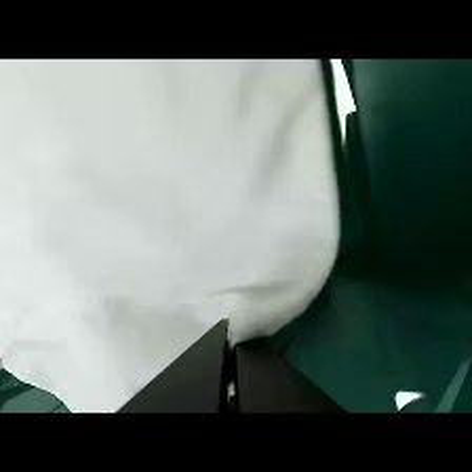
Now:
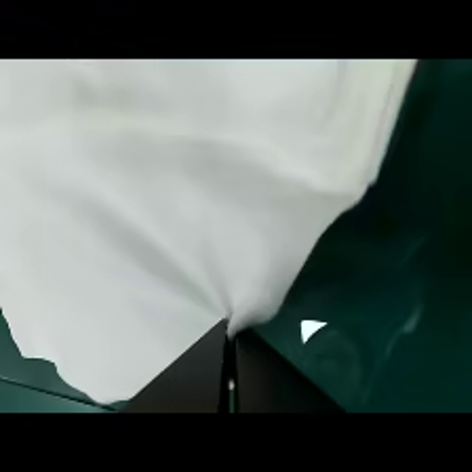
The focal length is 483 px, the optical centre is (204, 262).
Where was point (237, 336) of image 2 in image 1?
on the gripper
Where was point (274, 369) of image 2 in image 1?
on the gripper
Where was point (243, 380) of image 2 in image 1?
on the gripper
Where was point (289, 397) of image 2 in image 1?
on the gripper
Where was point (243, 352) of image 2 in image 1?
on the gripper
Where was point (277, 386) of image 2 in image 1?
on the gripper
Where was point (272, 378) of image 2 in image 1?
on the gripper
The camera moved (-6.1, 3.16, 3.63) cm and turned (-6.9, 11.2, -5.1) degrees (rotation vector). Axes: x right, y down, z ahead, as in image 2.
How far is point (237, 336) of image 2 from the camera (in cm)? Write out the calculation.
In image 1: it moves with the camera, so can't triangulate
Estimated depth ≈ 14.8 cm
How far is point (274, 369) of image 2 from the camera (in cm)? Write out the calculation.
In image 1: it moves with the camera, so can't triangulate
Estimated depth ≈ 12.3 cm
